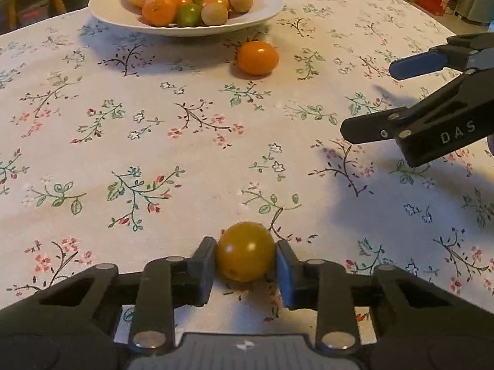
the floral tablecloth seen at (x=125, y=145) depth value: 0.212 meters.
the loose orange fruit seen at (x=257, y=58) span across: 0.040 meters.
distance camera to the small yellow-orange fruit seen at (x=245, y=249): 0.139 meters.
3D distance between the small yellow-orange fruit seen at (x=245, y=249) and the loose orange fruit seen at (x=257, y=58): 0.189 meters.
